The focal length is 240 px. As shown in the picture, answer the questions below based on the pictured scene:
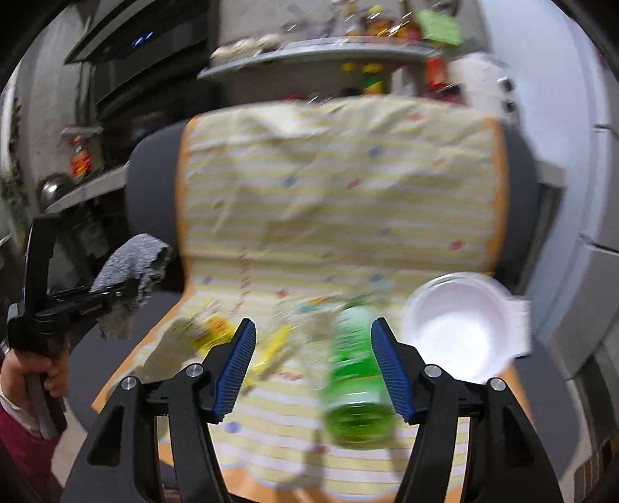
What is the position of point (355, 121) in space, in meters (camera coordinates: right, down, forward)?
(0.067, -0.211, 0.306)

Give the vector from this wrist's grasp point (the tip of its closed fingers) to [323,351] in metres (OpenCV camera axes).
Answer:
(0.015, 0.074, 0.154)

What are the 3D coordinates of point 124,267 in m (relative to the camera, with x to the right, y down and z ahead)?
(-0.217, 0.005, 0.214)

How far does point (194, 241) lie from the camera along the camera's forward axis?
39.9 cm

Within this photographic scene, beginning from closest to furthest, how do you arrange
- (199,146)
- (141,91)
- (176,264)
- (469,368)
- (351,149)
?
(469,368) → (351,149) → (199,146) → (176,264) → (141,91)

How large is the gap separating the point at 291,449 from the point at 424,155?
40.9 cm

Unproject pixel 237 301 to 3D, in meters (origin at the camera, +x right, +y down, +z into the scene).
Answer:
(-0.128, 0.067, 0.398)

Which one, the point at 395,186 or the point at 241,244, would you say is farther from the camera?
the point at 241,244

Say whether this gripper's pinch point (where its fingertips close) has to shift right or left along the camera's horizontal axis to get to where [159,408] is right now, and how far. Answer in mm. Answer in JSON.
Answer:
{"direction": "left", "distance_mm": 51}

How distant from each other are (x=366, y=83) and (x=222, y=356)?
80.4cm

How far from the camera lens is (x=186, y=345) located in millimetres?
286

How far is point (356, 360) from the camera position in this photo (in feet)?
0.621

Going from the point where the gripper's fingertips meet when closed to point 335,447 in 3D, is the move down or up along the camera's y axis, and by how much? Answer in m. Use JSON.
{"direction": "down", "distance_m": 0.141}

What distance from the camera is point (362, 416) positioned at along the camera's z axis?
153 millimetres

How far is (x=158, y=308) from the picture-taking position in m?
0.365

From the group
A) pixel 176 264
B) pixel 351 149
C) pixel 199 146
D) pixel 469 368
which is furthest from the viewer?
pixel 176 264

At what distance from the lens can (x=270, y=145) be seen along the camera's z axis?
13.47 inches

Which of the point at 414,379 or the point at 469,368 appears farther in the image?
the point at 469,368

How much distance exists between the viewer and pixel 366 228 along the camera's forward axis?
1.111 ft

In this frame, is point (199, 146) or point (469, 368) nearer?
point (469, 368)

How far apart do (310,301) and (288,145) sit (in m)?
0.253

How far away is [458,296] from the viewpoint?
0.888 feet

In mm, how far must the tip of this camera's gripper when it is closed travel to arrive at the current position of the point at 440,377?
77

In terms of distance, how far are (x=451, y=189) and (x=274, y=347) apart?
341 millimetres

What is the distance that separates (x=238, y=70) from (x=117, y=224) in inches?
40.31

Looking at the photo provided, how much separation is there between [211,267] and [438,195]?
0.400 meters

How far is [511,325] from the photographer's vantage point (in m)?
0.245
